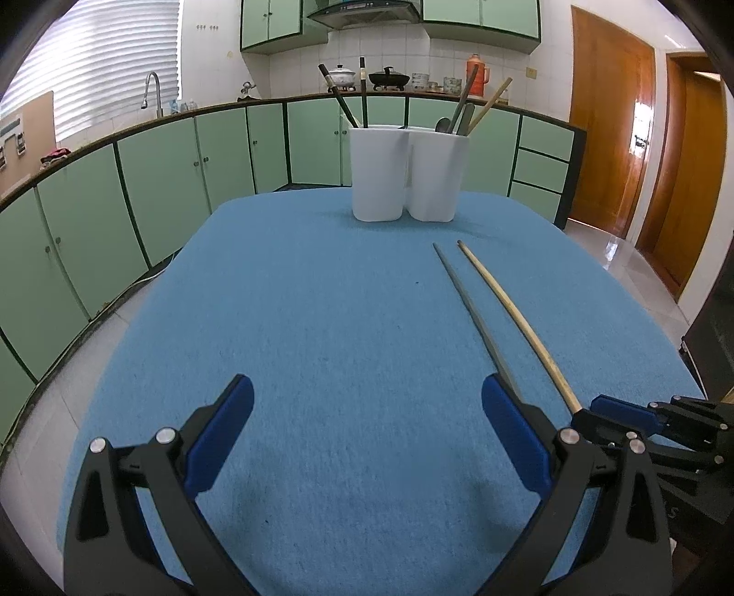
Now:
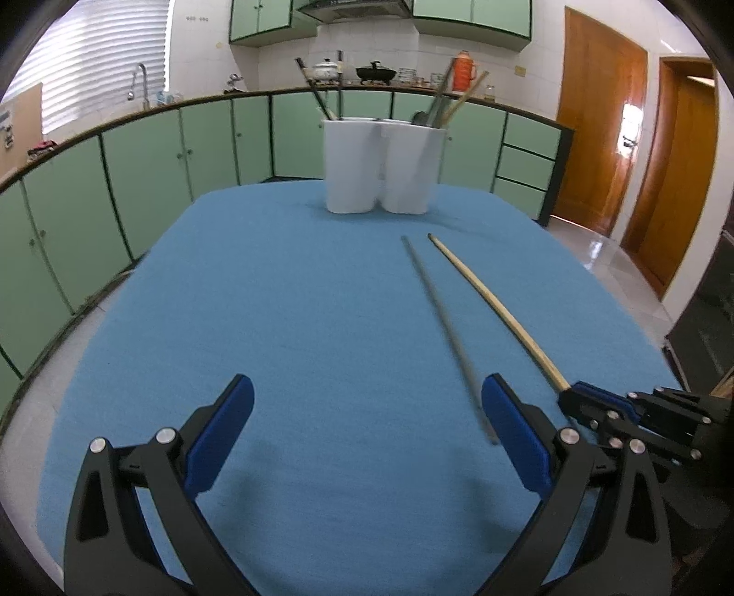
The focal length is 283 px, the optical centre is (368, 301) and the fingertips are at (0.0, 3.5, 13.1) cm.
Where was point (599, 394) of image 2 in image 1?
[621, 406]
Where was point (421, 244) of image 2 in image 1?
[451, 251]
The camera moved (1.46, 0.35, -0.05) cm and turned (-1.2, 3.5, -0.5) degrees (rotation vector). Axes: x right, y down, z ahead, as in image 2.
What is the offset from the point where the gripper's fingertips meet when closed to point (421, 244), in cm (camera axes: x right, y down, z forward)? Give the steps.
In image 1: (451, 251)
Lens distortion: too large to triangulate
Depth ≈ 30.5 cm
Right of the camera ≈ 5.9 cm
Down from the camera ≈ -6.4 cm
From the fingertips = (right, down, depth) - fingertips = (5.9, -6.4, 30.5) - (0.0, 3.5, 13.1) = (5.9, -9.9, 17.4) cm
Between the fingers? no
